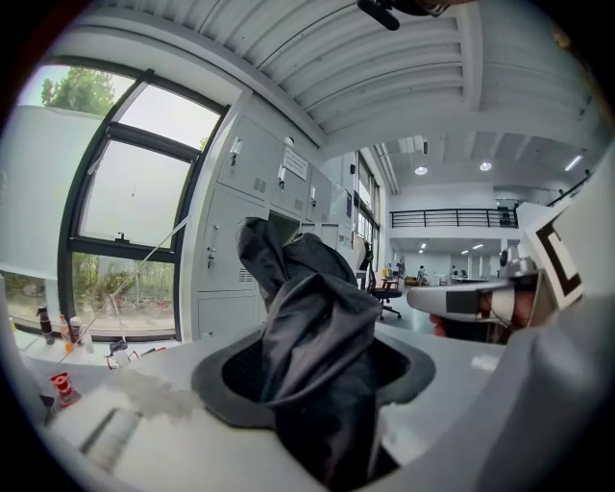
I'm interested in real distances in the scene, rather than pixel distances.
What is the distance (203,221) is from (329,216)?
2.977 ft

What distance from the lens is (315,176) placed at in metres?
1.02

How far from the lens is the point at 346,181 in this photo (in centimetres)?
238.8

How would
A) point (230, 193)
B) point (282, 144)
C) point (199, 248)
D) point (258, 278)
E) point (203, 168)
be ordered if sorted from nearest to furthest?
1. point (258, 278)
2. point (199, 248)
3. point (230, 193)
4. point (282, 144)
5. point (203, 168)

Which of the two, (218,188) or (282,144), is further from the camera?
(282,144)

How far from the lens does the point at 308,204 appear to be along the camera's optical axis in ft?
3.16

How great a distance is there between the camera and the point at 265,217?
70.4 centimetres

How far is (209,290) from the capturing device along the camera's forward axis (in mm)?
495

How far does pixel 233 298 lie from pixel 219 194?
1.461ft

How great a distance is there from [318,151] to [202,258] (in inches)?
77.72

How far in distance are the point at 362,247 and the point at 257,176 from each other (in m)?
2.13

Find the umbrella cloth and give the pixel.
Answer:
(312, 327)

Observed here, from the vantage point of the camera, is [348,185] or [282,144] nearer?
[282,144]

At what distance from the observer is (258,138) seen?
0.64m

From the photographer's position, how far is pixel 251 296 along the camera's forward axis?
2.098ft

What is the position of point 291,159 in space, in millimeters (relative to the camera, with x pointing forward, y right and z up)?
(826, -113, 554)

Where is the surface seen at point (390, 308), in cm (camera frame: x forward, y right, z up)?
(229.0, 144.9, -109.4)

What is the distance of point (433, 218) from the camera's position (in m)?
4.09
